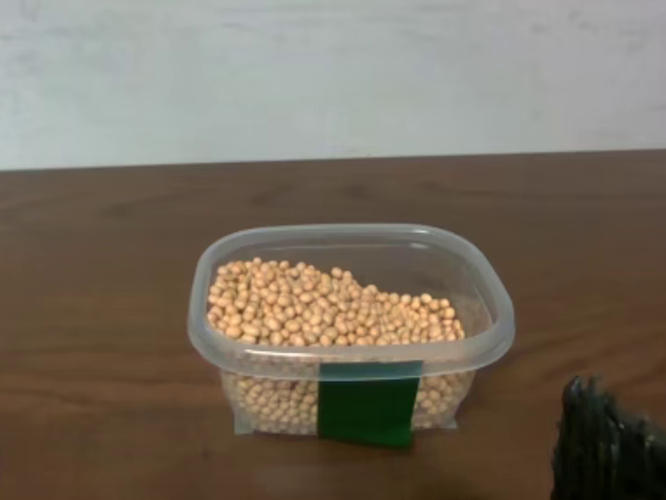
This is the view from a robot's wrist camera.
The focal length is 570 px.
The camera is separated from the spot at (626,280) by 44.0 cm.
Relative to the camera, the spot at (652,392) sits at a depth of 34.2 cm.
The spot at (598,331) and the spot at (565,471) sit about 32.4 cm from each other.
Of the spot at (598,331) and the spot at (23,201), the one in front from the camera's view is the spot at (598,331).
